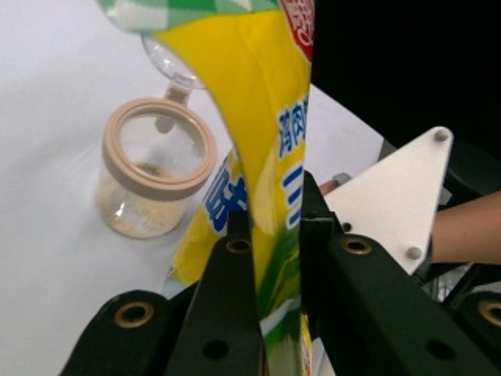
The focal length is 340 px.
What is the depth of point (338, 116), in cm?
49.2
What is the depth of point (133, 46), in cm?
40.0
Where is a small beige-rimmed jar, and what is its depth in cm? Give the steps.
Location: (158, 144)
Edges: (148, 237), (166, 93)
Apparent span = √((166 − 148)² + (237 − 93)²) = 145 px
Actual span ≈ 12.4 cm
Distance = focal length × actual span / apparent span = 340 × 12.4 / 145 = 29.1 cm
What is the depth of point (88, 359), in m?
0.050
